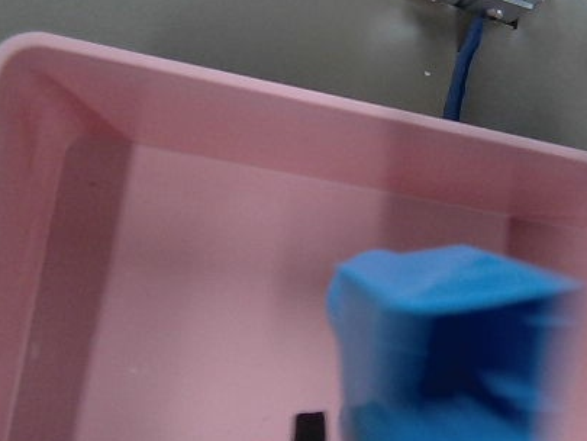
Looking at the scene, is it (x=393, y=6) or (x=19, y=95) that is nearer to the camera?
(x=19, y=95)

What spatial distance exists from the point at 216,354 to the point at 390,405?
0.185 metres

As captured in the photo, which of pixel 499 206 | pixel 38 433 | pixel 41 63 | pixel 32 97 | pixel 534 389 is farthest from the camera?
pixel 499 206

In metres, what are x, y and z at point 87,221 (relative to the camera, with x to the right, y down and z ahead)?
(-0.089, 0.000, 0.300)

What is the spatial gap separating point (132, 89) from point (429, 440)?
5.97 inches

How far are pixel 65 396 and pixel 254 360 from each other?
0.269 ft

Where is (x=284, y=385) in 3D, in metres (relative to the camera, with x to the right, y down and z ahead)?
(-0.004, 0.077, 0.319)

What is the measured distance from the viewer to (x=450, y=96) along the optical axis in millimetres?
340

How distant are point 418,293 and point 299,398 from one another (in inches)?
7.66

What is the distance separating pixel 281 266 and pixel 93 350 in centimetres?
9.0

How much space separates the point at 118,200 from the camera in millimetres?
303

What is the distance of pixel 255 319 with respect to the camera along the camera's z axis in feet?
1.036

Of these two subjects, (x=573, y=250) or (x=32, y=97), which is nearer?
(x=32, y=97)

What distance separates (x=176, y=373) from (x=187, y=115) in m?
0.123

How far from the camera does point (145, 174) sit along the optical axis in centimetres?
30.5

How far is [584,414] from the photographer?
351 millimetres

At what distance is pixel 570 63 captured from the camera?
1.163 ft

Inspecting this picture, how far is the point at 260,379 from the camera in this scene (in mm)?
316

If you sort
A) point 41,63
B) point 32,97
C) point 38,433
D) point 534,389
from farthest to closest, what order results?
point 38,433
point 32,97
point 41,63
point 534,389

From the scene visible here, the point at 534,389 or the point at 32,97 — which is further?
the point at 32,97

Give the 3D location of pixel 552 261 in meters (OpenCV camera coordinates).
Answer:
(0.135, 0.022, 0.348)

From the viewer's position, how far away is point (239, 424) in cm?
31.4

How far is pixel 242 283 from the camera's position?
1.031 feet
